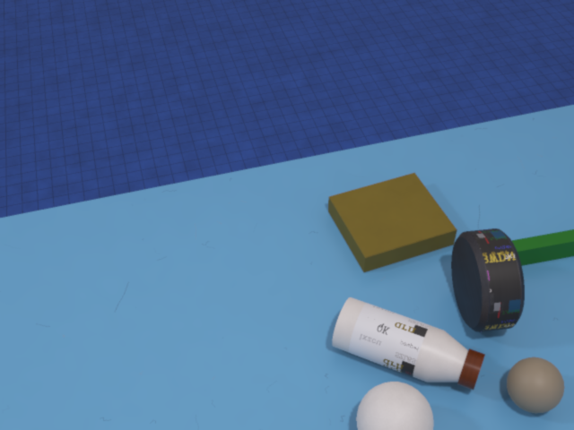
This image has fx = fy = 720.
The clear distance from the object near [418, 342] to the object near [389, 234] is 0.053 metres.
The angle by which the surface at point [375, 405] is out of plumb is 54°.
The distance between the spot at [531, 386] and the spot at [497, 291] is 0.076 metres.
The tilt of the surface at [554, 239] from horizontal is 1°.
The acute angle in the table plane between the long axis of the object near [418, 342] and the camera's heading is 64°.
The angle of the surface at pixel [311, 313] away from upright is 90°.
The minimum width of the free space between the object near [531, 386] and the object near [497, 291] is 0.029 metres.
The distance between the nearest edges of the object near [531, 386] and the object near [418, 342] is 0.021 metres.
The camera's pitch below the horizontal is 46°.
